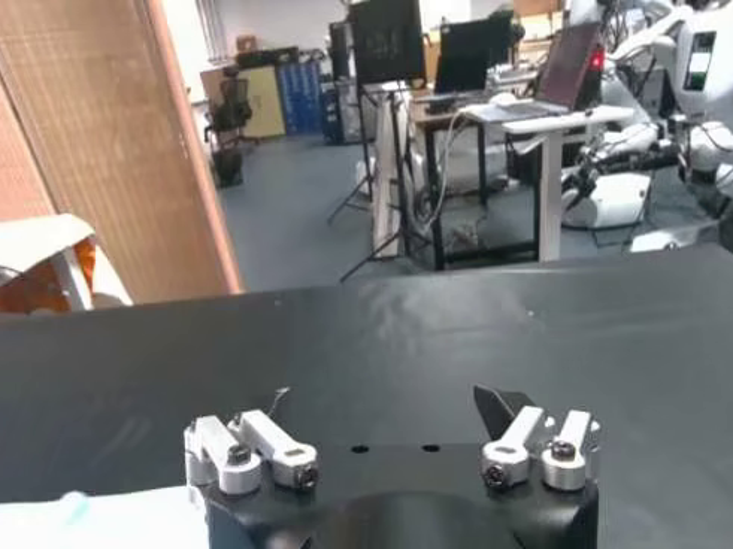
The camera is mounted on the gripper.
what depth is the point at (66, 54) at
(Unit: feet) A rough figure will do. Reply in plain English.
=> The distance from the camera to the point at (66, 54) is 5 feet.
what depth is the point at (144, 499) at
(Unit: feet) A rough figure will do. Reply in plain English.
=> The distance from the camera to the point at (144, 499) is 1 foot.
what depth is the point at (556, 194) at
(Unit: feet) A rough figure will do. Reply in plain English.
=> The distance from the camera to the point at (556, 194) is 5 feet.
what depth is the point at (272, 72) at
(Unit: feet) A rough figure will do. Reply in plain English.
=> The distance from the camera to the point at (272, 72) is 20 feet.
